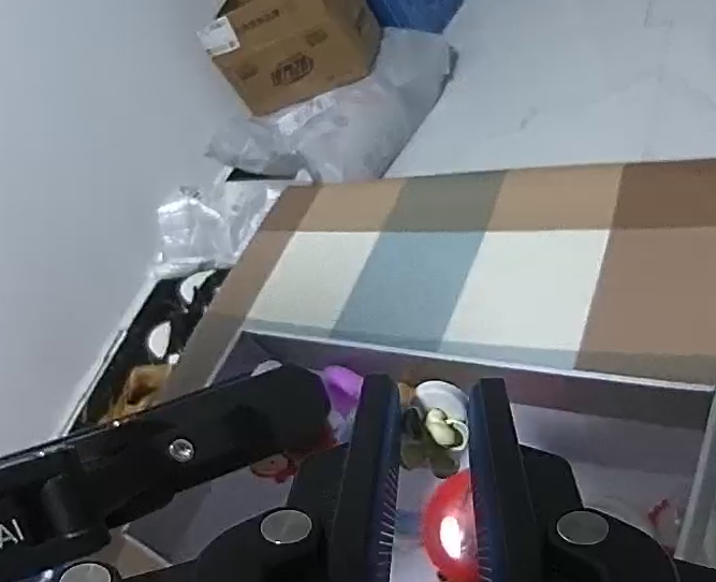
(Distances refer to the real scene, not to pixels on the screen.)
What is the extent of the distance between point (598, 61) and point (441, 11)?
0.449m

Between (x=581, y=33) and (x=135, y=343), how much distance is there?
38.89 inches

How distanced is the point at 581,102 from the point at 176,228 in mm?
728

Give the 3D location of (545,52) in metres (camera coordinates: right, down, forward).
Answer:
(0.345, -0.442, 1.138)

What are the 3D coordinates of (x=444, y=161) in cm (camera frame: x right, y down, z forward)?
(14.4, -21.5, 108.5)

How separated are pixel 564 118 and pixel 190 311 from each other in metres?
0.688

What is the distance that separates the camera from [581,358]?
247 millimetres

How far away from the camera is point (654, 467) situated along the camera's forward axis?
0.195 meters

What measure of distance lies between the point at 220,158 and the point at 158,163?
5.28 inches

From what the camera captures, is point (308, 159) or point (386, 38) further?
point (386, 38)

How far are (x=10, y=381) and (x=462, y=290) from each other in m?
0.935

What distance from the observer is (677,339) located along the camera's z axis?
0.227m

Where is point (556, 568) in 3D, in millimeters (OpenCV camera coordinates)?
(25, 37, 79)

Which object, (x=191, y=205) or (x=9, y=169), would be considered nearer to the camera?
(x=9, y=169)

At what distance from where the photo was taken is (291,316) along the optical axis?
352mm

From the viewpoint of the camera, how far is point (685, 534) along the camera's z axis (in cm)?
12.7

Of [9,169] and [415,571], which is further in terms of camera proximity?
[9,169]

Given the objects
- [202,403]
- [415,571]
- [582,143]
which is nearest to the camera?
[202,403]

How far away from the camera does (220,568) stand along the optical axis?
3.05 inches

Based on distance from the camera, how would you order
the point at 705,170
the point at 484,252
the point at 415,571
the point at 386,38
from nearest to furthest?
the point at 415,571 < the point at 705,170 < the point at 484,252 < the point at 386,38

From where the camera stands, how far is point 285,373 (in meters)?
0.155

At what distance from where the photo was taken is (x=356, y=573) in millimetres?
78

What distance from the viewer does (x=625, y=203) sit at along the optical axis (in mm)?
281
